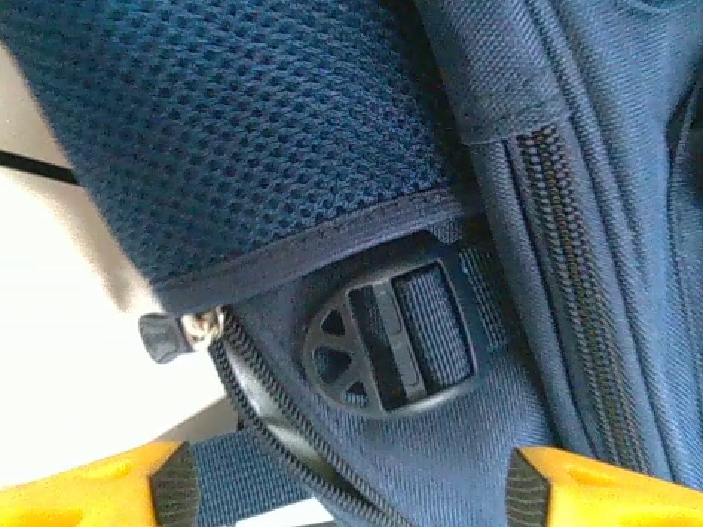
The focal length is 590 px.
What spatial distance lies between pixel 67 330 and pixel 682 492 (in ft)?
0.46

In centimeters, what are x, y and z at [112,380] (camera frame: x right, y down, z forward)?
(-6.5, 3.2, 15.9)

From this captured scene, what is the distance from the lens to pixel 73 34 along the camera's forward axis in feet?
0.29

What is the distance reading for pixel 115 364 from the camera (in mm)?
159

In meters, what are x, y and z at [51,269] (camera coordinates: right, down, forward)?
(-0.077, 0.001, 0.149)

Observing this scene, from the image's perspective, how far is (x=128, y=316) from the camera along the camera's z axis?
0.533ft

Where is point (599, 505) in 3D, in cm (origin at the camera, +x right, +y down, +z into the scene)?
(3.0, 2.9, 7.1)

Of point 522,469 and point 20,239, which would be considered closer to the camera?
point 522,469

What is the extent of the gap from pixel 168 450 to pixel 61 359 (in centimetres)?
8.0

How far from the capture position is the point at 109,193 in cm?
10.1

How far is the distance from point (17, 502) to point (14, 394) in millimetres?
83

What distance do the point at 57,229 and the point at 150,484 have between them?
0.322 ft

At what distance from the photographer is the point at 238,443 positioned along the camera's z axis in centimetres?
17.1

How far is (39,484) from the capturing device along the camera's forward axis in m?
0.07

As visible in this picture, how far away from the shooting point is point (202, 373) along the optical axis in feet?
0.58

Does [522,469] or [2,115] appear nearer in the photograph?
[522,469]

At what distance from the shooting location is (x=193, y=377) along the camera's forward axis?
0.17 meters

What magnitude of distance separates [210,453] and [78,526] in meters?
0.10

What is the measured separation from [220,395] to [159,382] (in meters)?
0.02

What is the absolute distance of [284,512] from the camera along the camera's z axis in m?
0.20
